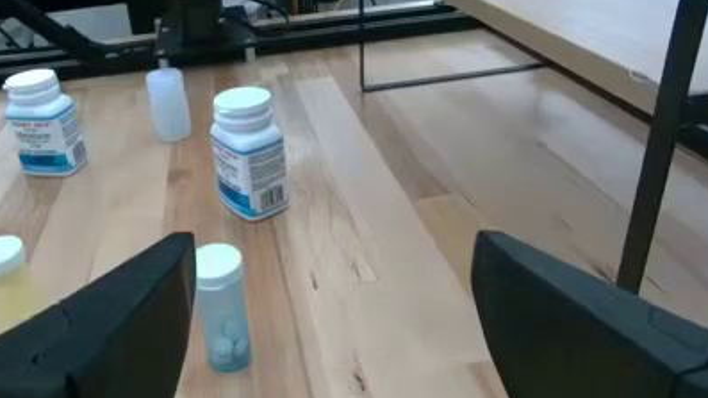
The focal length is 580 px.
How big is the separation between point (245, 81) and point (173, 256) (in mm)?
570

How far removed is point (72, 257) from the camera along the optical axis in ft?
1.219

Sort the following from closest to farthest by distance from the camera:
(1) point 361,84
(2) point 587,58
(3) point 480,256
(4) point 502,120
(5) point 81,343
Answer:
(5) point 81,343 → (3) point 480,256 → (2) point 587,58 → (4) point 502,120 → (1) point 361,84

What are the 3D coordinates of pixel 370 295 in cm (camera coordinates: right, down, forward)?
(0.8, 5.5, 34.1)

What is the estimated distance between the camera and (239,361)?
0.293 meters

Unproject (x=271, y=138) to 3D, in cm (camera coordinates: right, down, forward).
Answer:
(-5.6, -4.1, 38.7)

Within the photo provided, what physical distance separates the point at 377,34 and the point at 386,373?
537mm

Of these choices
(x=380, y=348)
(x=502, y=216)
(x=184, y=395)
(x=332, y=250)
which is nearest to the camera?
(x=184, y=395)

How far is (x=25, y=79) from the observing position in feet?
1.419

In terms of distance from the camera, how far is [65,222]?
408mm

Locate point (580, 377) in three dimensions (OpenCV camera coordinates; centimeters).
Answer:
(2.9, 2.3, 8.0)

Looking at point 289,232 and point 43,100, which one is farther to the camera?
point 43,100

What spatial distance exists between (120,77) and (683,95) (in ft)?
2.036

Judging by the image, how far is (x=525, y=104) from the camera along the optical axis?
55.6 cm

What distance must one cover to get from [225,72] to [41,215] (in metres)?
0.306

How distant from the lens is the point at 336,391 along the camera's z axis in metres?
0.285

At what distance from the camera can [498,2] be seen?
313 millimetres

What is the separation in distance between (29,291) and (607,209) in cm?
36.4

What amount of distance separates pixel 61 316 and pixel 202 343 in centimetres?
25.4

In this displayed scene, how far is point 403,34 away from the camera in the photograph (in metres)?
0.751

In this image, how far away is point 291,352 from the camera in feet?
1.005

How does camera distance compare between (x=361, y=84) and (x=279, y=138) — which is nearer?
(x=279, y=138)
